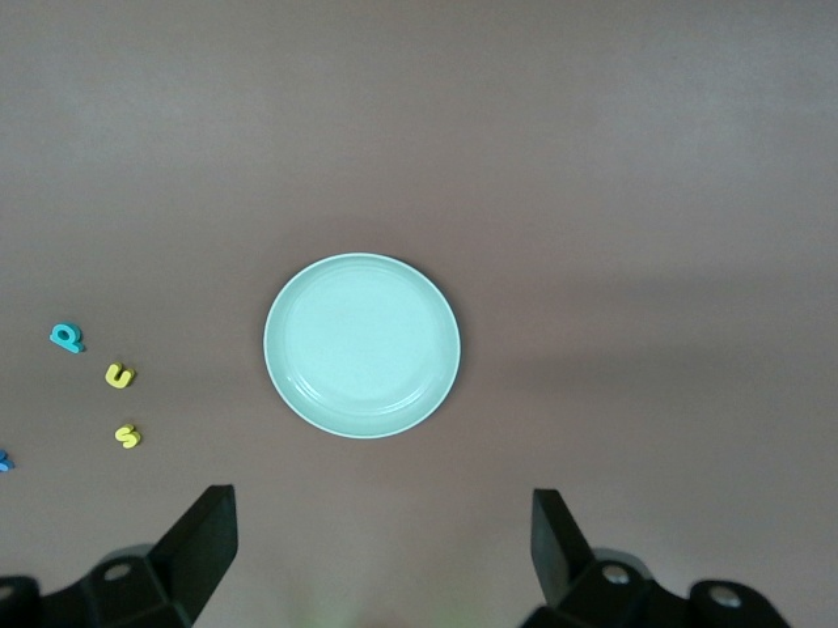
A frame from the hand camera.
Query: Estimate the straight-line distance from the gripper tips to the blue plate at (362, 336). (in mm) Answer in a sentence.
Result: The blue plate at (362, 336) sits 372 mm from the gripper's fingertips.
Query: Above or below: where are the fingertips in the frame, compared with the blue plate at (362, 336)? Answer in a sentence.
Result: In the frame, the fingertips are below the blue plate at (362, 336).
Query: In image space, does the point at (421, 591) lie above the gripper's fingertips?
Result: No.
